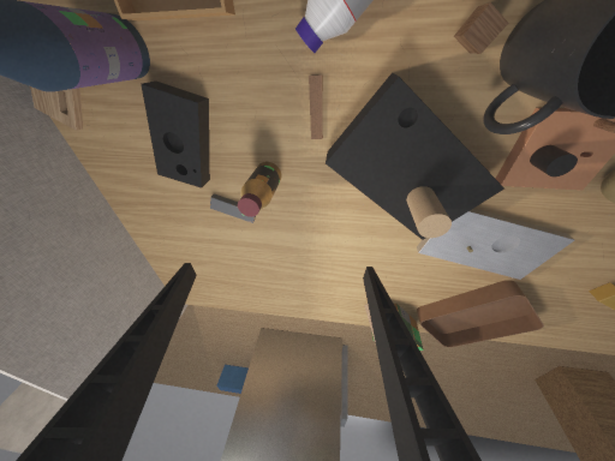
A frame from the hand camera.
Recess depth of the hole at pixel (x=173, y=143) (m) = 0.01
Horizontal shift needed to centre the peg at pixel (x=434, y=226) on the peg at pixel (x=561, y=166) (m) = 0.15
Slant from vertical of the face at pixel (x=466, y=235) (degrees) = 90
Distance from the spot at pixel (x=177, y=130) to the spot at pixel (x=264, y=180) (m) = 0.15
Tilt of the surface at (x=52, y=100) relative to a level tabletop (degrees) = 1
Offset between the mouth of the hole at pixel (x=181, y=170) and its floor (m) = 0.02
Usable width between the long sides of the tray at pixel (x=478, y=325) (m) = 0.15
